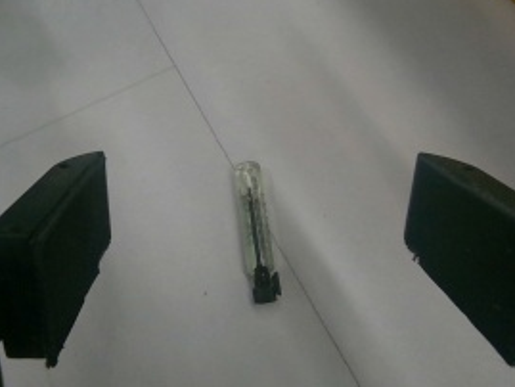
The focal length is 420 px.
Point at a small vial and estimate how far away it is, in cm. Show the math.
Location: (257, 251)
Endpoints: (244, 164), (267, 302)
Span in pixels = √((267 - 244)² + (302 - 164)²) = 140 px
Physical span ≈ 5.2 cm
Distance from the camera = focal length · physical span / span in pixels = 420 · 5.2 / 140 = 15.6 cm
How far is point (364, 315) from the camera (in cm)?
14.6
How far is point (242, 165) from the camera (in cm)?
16.6
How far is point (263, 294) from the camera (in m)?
0.14
